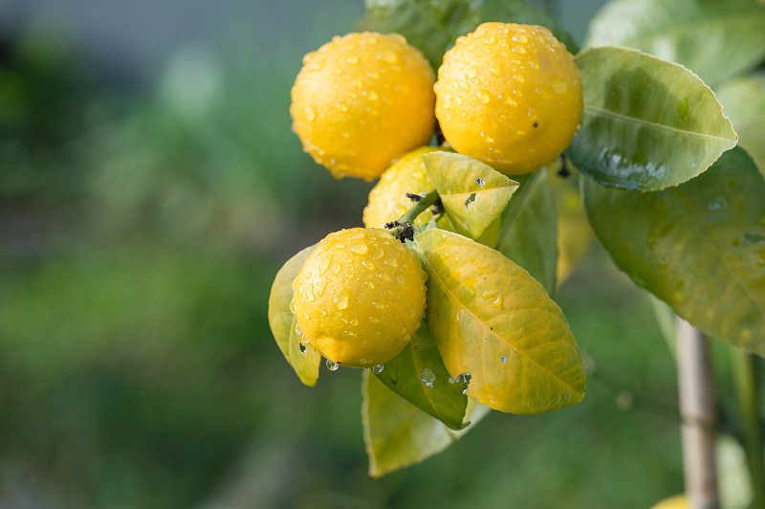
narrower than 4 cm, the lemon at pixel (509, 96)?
no

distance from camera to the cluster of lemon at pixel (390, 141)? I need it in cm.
That's 45.5 cm.

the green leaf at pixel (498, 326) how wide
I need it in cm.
Probably around 4.5 cm.

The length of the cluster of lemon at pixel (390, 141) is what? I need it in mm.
Probably 151 mm.

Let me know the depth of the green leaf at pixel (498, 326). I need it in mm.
Looks like 382 mm.

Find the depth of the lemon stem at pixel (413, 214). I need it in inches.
About 16.3 in.

